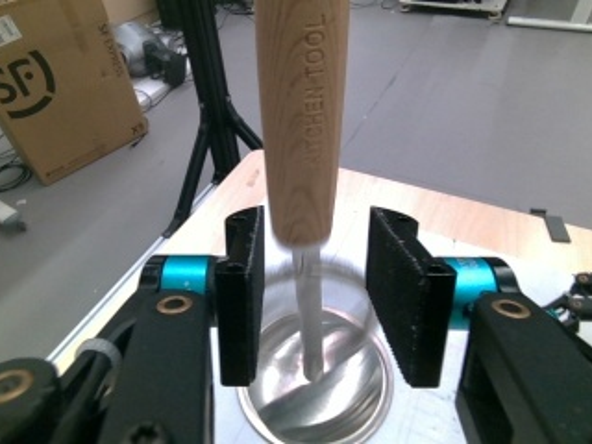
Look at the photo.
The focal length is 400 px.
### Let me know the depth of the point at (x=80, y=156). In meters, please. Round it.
1.64

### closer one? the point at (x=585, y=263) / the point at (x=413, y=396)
point at (x=413, y=396)

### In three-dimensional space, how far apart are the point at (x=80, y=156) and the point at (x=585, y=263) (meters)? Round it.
1.74

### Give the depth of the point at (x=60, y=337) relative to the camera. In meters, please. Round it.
1.11

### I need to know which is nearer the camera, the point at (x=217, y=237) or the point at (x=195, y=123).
point at (x=217, y=237)

